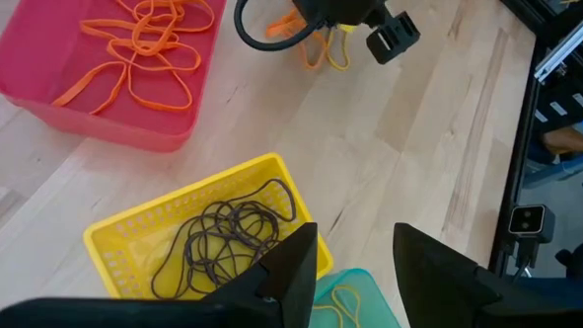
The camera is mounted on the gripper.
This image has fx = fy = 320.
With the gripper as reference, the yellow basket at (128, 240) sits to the left.
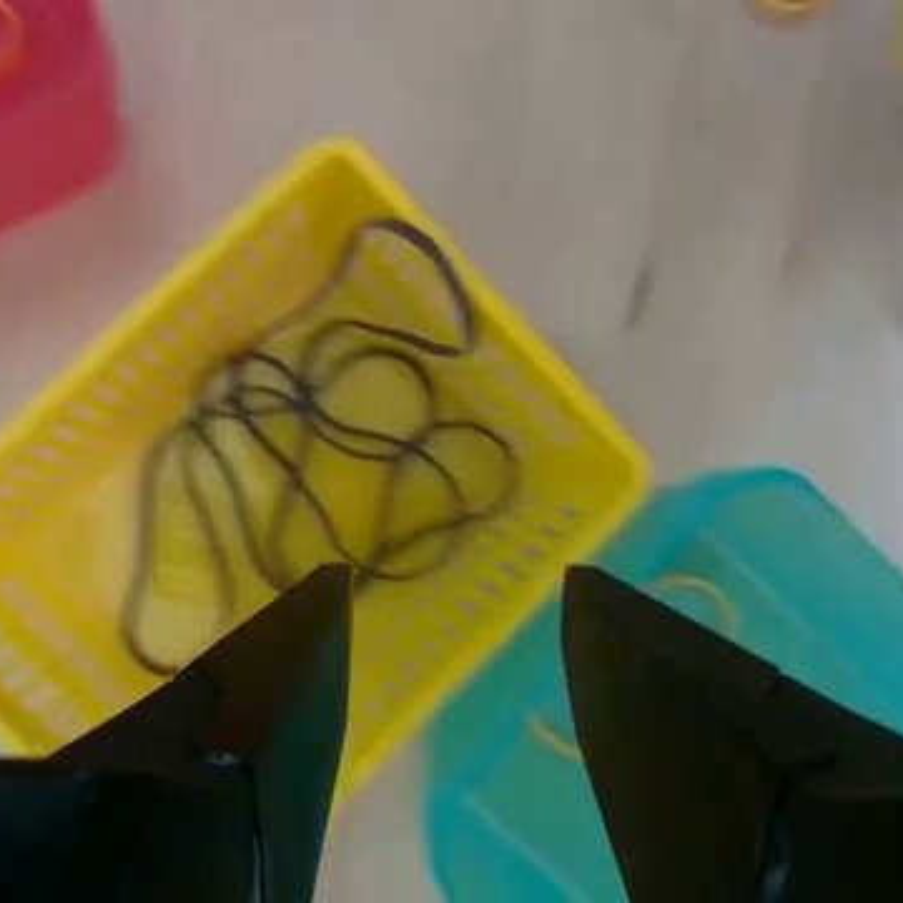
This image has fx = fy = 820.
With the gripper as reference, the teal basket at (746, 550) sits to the right.
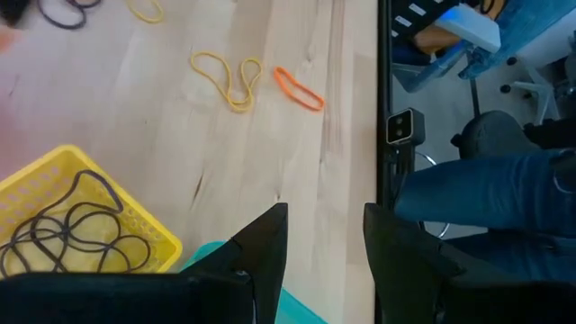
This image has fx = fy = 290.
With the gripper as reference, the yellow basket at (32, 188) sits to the left.
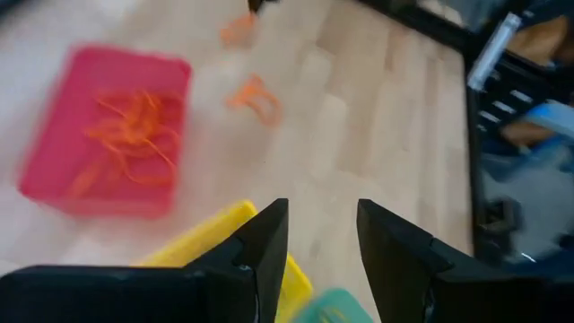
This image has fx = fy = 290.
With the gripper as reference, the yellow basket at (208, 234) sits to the left.
